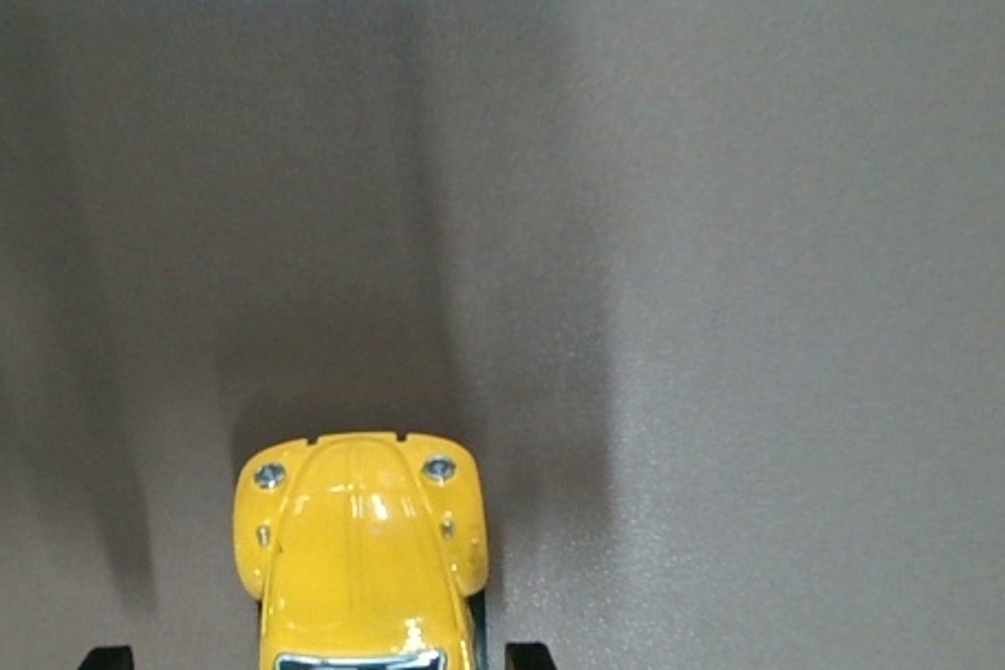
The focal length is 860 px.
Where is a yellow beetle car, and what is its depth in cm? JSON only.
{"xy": [360, 525], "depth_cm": 14.0}
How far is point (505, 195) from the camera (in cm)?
16.1
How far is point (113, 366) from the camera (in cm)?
17.1
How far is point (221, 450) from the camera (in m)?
0.172
